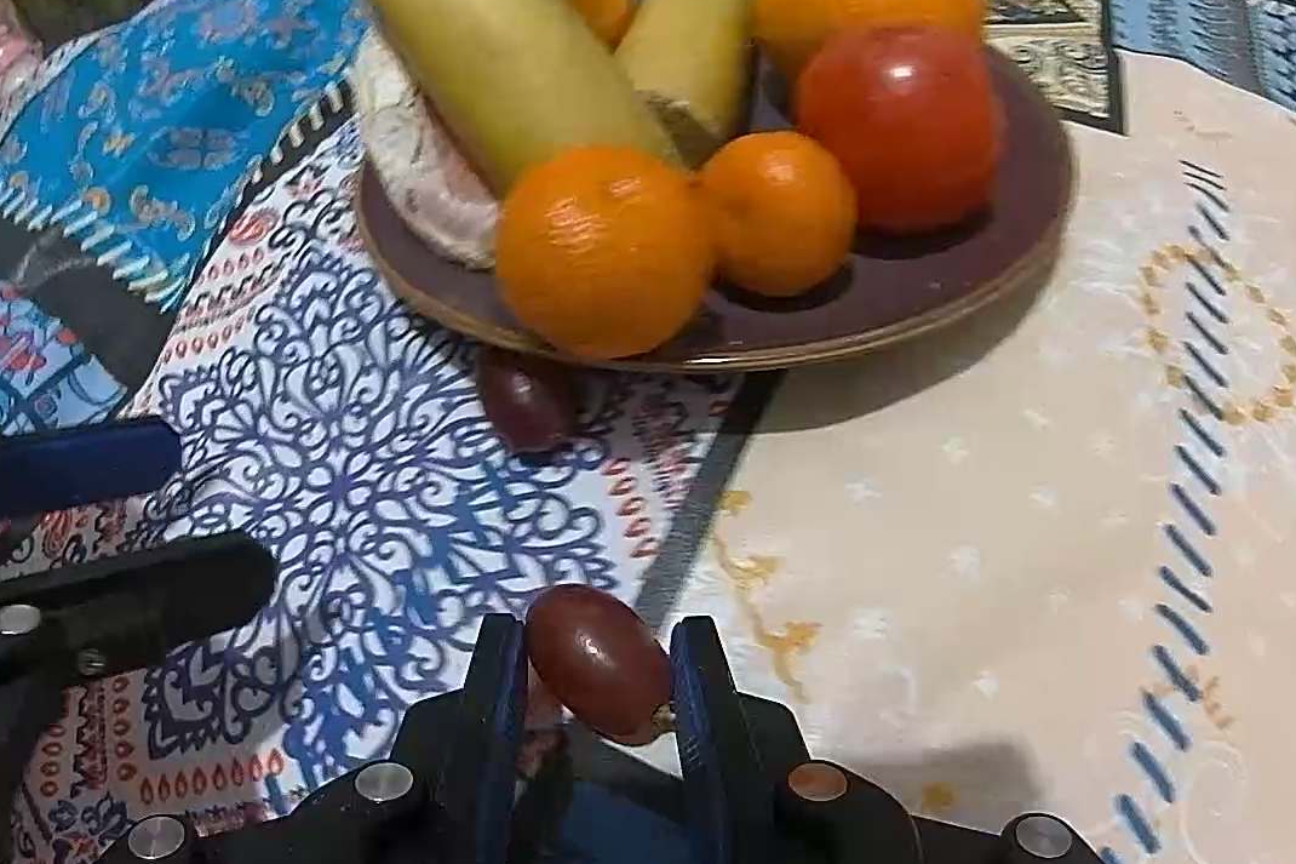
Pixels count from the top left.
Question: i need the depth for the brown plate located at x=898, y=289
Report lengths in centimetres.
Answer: Approximately 14.1 cm

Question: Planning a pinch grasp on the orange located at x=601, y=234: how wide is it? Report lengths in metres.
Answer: Approximately 0.036 m

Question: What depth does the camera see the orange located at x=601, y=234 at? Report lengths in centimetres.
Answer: Approximately 11.3 cm

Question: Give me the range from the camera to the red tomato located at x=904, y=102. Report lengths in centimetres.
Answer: Approximately 12.9 cm

